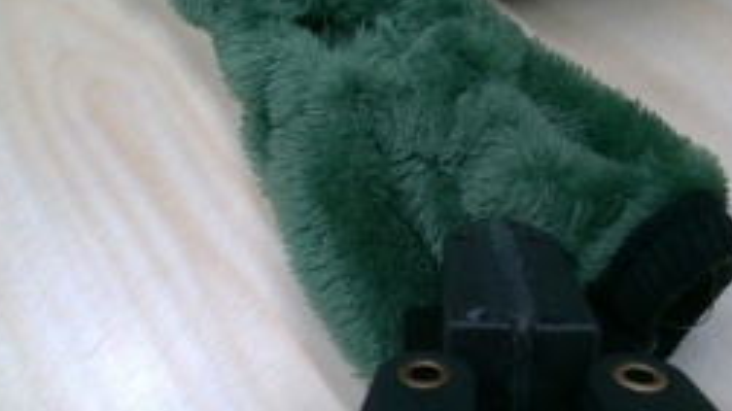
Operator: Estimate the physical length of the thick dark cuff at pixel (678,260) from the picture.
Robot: 2.5 cm.
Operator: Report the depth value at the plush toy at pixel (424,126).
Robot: 10.0 cm.
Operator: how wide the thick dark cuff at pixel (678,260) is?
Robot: 1.4 cm.
